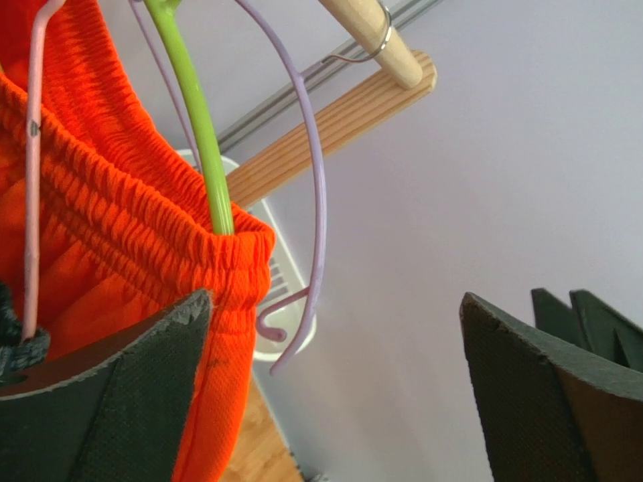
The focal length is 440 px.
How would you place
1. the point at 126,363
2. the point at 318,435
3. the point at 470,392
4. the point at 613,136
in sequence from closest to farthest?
the point at 126,363, the point at 613,136, the point at 470,392, the point at 318,435

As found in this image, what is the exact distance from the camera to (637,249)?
2.312ft

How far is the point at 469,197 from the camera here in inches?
31.03

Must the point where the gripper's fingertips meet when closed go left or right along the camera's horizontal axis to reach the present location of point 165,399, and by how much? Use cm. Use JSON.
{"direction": "left", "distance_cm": 4.4}

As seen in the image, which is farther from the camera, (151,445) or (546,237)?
(546,237)

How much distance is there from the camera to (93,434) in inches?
3.11

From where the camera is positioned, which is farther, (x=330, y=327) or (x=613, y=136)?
(x=330, y=327)

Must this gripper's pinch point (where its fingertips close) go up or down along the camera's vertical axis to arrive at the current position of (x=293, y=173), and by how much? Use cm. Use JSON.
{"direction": "up", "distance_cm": 10.0}

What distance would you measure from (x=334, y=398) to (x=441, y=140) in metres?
0.57

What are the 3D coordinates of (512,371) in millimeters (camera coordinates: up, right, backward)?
(-31, 46, -102)

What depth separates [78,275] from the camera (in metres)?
0.21

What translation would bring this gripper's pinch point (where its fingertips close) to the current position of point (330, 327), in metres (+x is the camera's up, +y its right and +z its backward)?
(-0.161, 0.015, -0.761)

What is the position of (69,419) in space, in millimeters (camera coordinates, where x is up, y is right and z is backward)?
(-29, -41, -72)

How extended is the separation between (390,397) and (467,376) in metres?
0.16

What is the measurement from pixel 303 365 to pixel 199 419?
0.79 m

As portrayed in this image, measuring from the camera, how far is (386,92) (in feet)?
1.52

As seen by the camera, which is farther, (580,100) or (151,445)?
(580,100)

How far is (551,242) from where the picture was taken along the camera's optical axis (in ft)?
2.46

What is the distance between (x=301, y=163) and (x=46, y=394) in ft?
1.50

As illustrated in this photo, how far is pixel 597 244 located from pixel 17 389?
83.9 cm

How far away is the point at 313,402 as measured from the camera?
3.090ft

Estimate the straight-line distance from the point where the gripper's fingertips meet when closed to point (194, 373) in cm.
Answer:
5.0

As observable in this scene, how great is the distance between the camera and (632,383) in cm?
7.3

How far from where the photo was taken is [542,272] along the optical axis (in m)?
0.76

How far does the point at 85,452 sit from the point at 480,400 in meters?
0.10

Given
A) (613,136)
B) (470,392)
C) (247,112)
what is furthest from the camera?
(247,112)

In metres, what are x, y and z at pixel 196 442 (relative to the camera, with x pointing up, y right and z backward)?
(-0.081, -0.050, -0.174)
